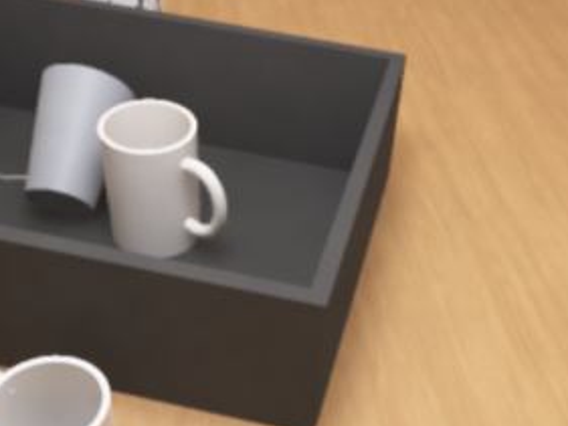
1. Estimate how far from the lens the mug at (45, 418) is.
Roughly 49.8 centimeters.
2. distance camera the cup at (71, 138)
Roughly 65.6 centimeters.
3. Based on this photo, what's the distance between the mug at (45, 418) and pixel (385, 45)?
Roughly 60.5 centimeters.
